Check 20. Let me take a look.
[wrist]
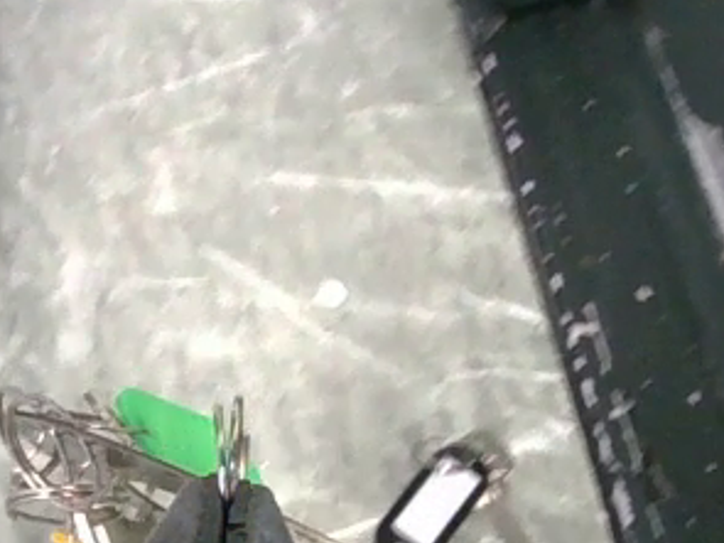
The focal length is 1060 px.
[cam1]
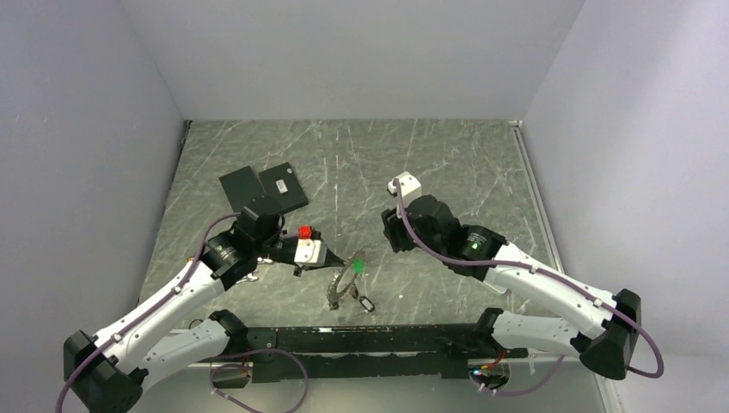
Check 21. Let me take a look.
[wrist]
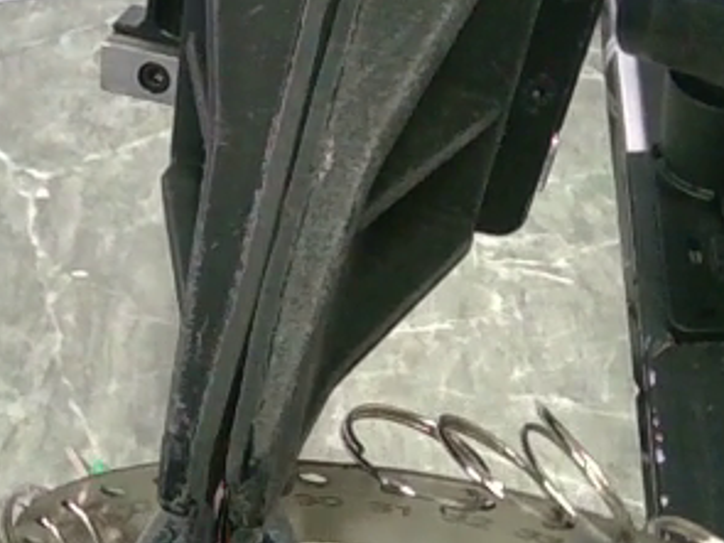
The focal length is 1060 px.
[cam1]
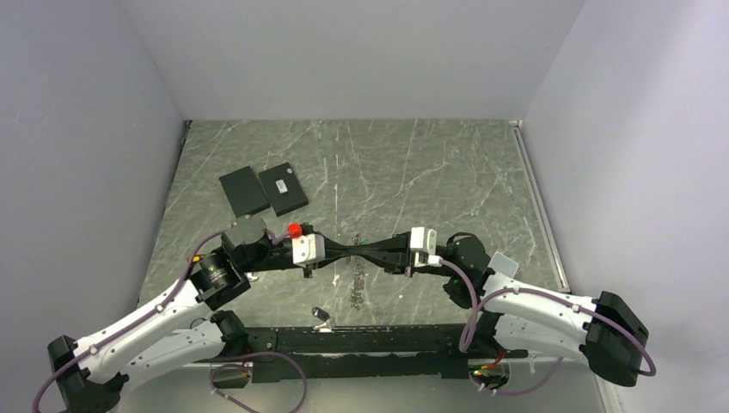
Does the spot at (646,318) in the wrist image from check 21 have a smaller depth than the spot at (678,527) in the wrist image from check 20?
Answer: No.
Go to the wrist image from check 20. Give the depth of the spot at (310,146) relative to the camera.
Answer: 0.428 m.
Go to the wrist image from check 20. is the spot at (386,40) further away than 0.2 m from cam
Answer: Yes.
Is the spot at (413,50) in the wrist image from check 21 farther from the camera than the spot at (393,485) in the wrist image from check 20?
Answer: No.
